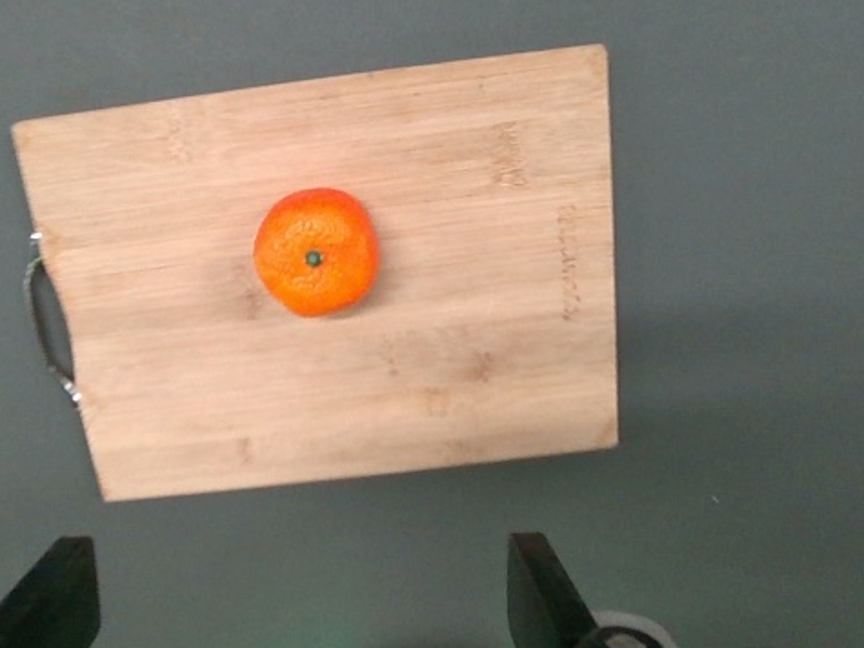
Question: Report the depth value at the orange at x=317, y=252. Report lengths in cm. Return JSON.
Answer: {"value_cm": 35.5}

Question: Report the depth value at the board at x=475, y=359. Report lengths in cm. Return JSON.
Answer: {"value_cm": 42.7}

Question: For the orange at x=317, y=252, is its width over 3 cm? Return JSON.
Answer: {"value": true}

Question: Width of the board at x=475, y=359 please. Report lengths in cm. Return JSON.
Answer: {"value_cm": 32.7}

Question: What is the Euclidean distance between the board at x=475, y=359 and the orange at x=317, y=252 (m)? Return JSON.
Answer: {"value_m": 0.131}

